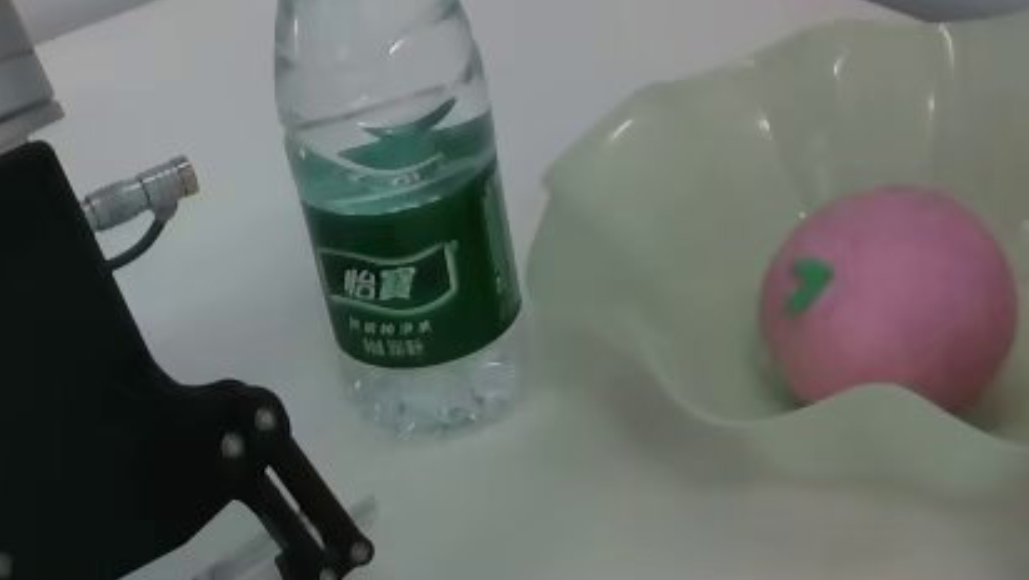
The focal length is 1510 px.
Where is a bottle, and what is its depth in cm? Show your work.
Position in the image: (383, 96)
Edges: (288, 148), (490, 115)
Apparent span = √((490 - 288)² + (148 - 115)²) = 205 px
Physical span ≈ 5.7 cm
Depth = focal length × physical span / apparent span = 1510 × 5.7 / 205 = 42.0 cm
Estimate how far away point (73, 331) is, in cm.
30.7
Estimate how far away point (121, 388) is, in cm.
31.4
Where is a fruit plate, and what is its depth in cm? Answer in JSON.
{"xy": [678, 201], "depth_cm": 48.3}
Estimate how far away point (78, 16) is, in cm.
83.6
